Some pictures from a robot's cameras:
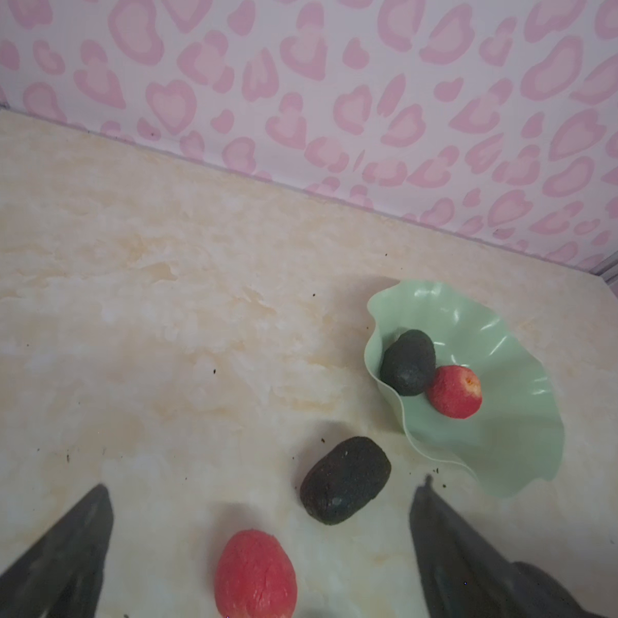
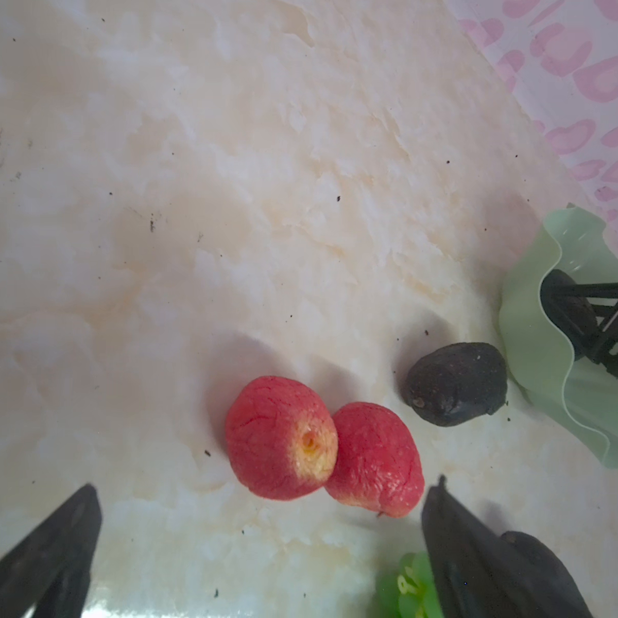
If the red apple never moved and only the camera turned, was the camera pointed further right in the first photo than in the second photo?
No
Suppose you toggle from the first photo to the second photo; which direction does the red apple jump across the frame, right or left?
Left
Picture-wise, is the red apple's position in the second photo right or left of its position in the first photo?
Left
